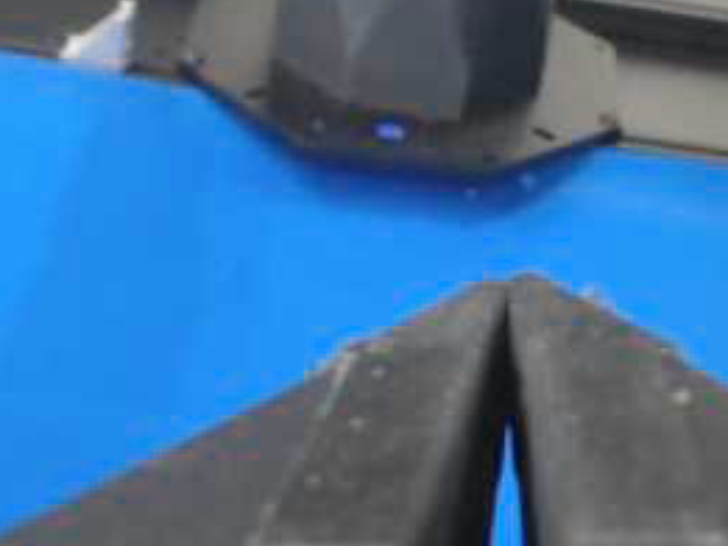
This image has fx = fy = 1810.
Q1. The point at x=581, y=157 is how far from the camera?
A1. 0.804 m.

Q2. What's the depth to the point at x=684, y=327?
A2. 0.698 m.

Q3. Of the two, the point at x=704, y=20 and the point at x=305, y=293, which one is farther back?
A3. The point at x=704, y=20.

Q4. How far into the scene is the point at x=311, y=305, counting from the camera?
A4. 0.678 m.

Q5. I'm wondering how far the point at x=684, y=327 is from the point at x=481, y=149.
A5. 0.124 m.

